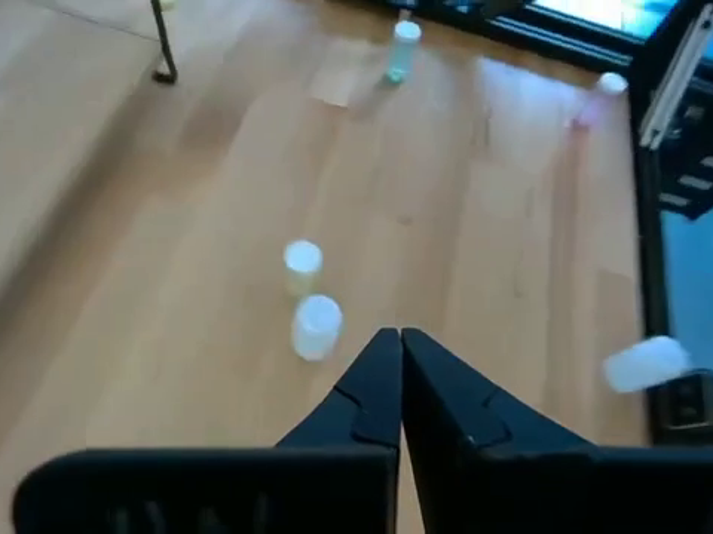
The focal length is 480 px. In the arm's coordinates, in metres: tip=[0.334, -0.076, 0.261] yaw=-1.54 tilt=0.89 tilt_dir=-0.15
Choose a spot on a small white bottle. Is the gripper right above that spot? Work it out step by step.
Small white bottle: pixel (315, 325)
Where the gripper would land: (286, 484)
Gap right in the image ≈ 0.008 m
Gap up in the image ≈ 0.095 m
Image right, in the arm's axes = (cos(yaw), sin(yaw)) = (cos(-1.54), sin(-1.54)) = (0.031, -1.000)
Image up, in the arm's axes = (-sin(yaw), cos(yaw)) = (1.000, 0.031)
Move = gap right * image right + gap up * image up = 0.008 * (0.031, -1.000) + 0.095 * (1.000, 0.031) = (0.095, -0.005) m
Goal = tip + move = (0.334, -0.076) + (0.095, -0.005) = (0.429, -0.081) m
Distance to move = sqrt(0.095^2 + (-0.005)^2) = 0.095 m
Lined up (within 0.02 m)? 0.095 >= 0.02, so no
